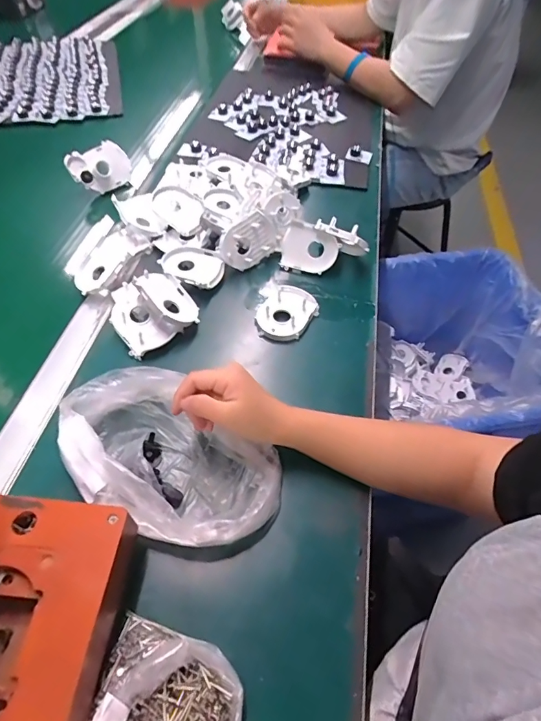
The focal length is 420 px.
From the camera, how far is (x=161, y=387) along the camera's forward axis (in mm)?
449

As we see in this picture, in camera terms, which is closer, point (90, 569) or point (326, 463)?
point (90, 569)

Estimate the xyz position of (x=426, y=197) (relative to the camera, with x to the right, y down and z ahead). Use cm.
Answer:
(43.0, -44.9, 116.2)

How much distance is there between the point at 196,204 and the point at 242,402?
37.7 cm

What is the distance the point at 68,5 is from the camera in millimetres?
1566

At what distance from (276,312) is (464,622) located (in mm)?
382

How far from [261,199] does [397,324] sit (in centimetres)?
54.7

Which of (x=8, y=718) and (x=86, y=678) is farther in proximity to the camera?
(x=86, y=678)

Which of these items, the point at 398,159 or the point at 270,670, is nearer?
the point at 270,670

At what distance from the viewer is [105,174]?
68.6 centimetres

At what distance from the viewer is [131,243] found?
62.0 centimetres

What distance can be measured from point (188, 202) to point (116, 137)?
1328 mm

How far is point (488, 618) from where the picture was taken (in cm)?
25.8

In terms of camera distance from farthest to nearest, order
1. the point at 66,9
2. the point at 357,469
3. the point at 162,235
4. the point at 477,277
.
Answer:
1. the point at 66,9
2. the point at 477,277
3. the point at 162,235
4. the point at 357,469

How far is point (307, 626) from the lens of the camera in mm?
351

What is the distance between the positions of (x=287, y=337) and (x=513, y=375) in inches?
20.72

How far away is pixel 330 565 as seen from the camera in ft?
1.263

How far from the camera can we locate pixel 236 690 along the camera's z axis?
1.026 feet

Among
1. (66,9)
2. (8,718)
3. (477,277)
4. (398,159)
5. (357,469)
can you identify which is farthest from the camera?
(66,9)

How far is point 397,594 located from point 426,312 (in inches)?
24.34

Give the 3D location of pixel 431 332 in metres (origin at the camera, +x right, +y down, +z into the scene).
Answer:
(0.395, -0.069, 1.034)

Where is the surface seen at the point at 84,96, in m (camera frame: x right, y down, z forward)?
(-0.390, -0.552, 0.886)

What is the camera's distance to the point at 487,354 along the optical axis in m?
0.933
